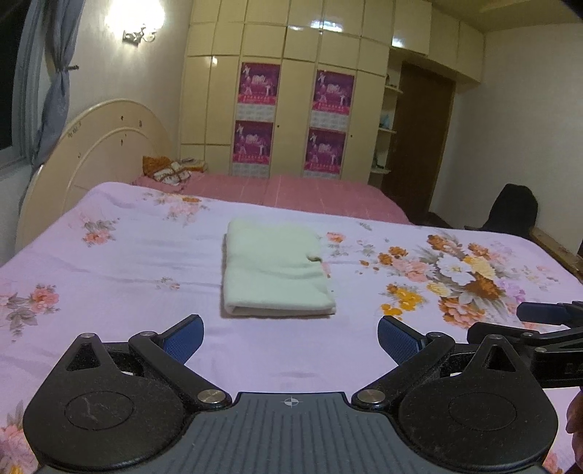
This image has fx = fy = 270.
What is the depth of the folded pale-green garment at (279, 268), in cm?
51.0
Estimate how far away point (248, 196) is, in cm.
187.8
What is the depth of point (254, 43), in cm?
208.8
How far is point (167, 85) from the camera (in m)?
1.921
